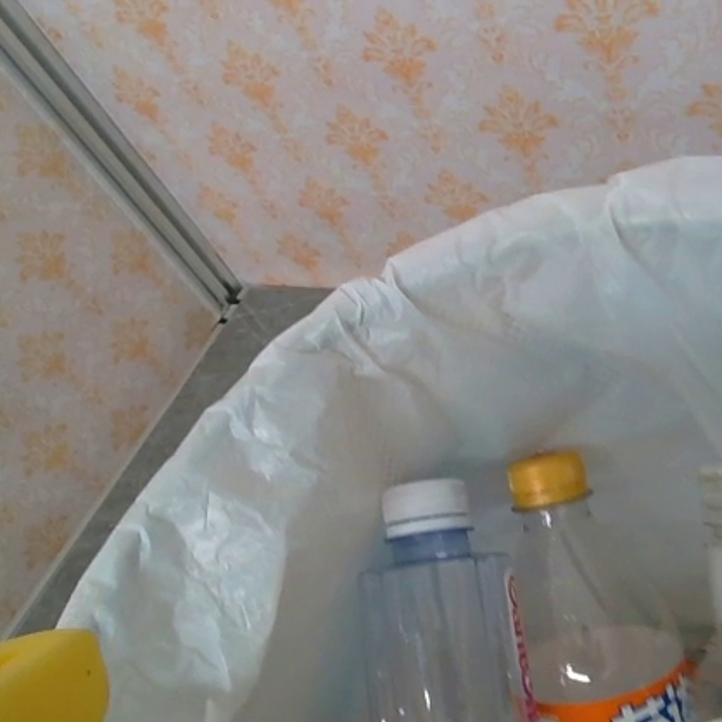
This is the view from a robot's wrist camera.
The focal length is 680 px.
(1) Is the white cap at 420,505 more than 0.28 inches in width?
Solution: Yes
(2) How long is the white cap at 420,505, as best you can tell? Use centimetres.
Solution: 3.0 centimetres
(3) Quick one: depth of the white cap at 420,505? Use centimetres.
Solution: 23.8 centimetres
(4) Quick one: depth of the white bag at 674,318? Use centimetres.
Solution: 20.3 centimetres
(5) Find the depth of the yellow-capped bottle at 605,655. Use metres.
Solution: 0.246 metres
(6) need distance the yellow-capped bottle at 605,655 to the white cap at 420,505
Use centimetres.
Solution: 8.8 centimetres
